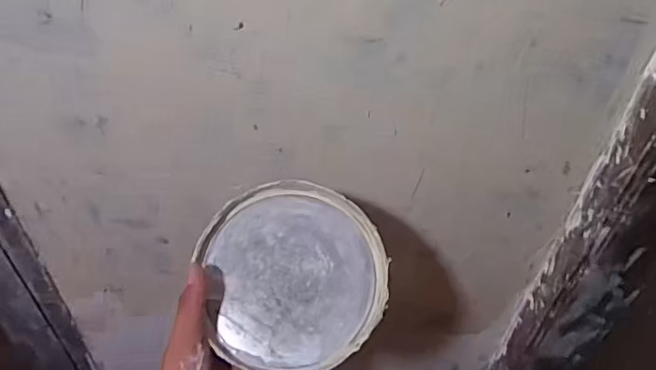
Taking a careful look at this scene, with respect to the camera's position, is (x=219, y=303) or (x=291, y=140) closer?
(x=219, y=303)

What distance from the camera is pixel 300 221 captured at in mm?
460

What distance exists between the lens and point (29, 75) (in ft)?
1.465

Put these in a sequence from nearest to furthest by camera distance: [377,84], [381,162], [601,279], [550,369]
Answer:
1. [377,84]
2. [381,162]
3. [601,279]
4. [550,369]

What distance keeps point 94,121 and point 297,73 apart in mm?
183

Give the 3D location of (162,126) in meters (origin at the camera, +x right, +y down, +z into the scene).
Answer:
(-0.147, -0.052, 0.491)

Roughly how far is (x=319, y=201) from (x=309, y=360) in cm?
12.6

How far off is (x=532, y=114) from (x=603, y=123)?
7.0 cm

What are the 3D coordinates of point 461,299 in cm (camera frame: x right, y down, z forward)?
(16.9, 14.5, 69.9)

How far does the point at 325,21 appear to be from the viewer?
0.421m

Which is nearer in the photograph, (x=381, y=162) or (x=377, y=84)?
(x=377, y=84)

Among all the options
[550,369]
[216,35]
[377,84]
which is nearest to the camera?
[216,35]

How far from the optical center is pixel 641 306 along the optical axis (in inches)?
23.66

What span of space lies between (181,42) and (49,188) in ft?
0.724

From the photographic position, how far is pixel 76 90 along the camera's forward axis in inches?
18.02

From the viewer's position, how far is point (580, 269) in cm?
57.4

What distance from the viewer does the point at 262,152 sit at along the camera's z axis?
1.675 ft

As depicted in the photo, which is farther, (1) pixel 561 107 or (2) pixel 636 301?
(2) pixel 636 301

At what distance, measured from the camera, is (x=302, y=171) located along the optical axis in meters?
0.521

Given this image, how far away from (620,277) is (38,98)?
23.07 inches

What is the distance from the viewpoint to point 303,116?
0.487m

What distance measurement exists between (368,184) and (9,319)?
1.675 feet

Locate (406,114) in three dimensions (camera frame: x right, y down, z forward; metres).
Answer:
(0.069, -0.062, 0.485)
